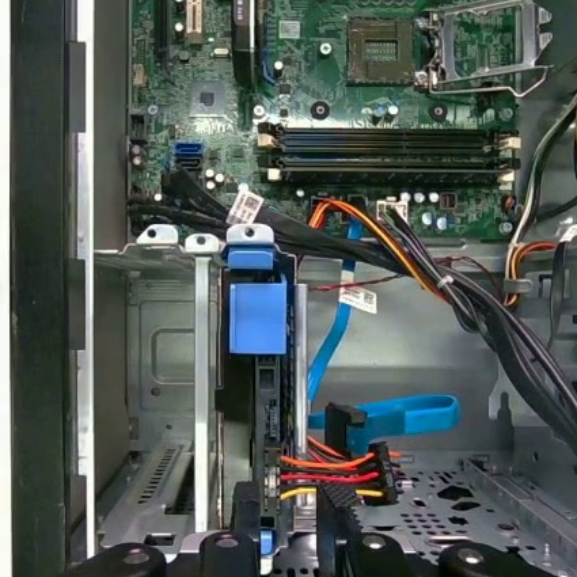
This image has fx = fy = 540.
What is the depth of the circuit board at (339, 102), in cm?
34.4
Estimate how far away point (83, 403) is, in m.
0.191
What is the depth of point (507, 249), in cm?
35.0
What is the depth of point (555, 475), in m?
0.302
